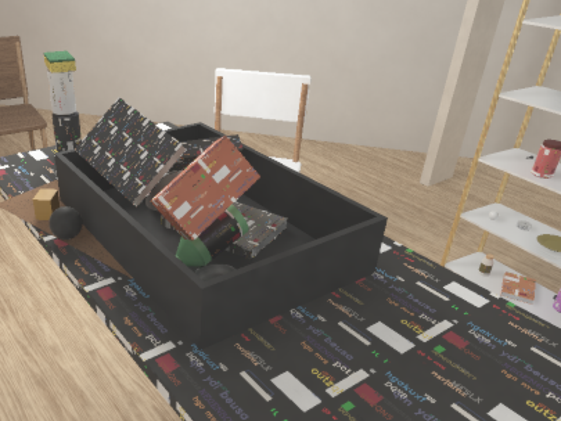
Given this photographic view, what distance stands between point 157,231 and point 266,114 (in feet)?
4.777

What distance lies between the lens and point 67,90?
1356mm

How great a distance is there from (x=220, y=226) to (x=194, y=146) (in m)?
0.228

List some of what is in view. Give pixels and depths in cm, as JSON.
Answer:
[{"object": "block", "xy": [46, 204], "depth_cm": 108.6}, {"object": "bottle", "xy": [214, 238], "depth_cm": 95.0}, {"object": "sponge", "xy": [60, 61], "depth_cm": 129.8}]

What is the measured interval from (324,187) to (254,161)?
8.41 inches

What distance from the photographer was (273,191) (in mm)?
1205

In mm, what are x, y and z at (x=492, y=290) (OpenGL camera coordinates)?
(922, -361, -2581)

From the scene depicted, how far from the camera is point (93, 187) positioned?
100.3 cm

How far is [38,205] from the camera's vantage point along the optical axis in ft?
3.563

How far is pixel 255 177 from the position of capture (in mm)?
929

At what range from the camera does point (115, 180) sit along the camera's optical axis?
1.037m

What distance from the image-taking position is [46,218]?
110.2cm

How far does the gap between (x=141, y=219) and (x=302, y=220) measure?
34.9cm

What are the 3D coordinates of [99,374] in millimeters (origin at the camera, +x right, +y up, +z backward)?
(-661, -599, -1826)

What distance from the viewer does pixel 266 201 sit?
1.233 meters
